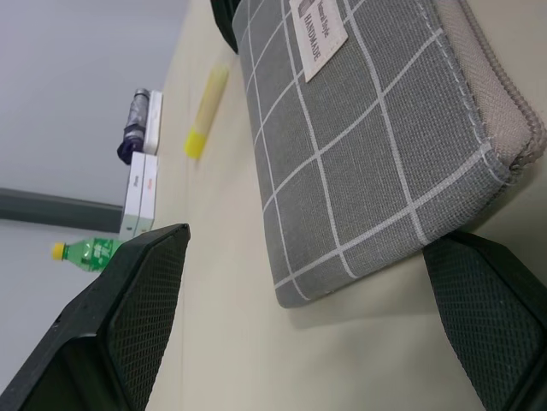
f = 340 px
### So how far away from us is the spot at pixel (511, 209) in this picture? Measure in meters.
0.08 metres

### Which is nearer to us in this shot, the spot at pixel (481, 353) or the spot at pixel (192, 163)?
the spot at pixel (481, 353)

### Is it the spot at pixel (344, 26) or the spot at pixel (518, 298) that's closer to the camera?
the spot at pixel (518, 298)

